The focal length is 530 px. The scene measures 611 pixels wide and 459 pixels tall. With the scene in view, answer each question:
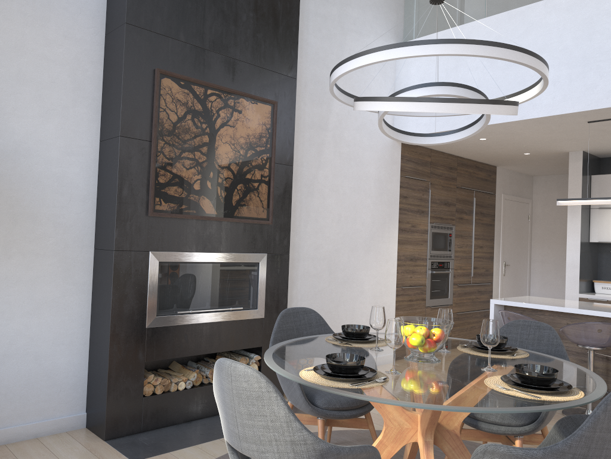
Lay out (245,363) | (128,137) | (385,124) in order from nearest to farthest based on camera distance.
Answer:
(385,124)
(128,137)
(245,363)

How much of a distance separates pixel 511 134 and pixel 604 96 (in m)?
1.15

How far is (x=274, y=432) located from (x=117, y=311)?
2.02 metres

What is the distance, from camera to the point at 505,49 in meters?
2.06

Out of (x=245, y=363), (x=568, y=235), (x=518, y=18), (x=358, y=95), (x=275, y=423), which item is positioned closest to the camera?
(x=275, y=423)

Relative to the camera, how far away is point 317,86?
16.6 ft

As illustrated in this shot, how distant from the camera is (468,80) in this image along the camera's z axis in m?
5.23

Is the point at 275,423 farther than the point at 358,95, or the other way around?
the point at 358,95

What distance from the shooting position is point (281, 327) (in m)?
3.21

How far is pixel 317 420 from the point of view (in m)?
2.86

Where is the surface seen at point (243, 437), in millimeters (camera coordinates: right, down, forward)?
(-211, 700, 1787)

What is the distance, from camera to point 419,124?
5627mm

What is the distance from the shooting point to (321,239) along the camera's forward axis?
16.8 ft

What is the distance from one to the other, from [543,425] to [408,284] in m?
3.42

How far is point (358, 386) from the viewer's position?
1.97 meters

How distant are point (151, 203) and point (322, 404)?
172 centimetres

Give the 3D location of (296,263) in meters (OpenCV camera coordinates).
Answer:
(-0.09, 0.31, 4.89)

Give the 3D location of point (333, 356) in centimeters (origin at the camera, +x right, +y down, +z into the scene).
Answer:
(11, 52, 219)

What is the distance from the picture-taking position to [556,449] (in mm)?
1694

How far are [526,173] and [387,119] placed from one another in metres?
3.39

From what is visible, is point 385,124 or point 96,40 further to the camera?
point 96,40

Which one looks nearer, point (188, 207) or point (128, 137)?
point (128, 137)

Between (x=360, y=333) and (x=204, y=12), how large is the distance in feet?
8.35
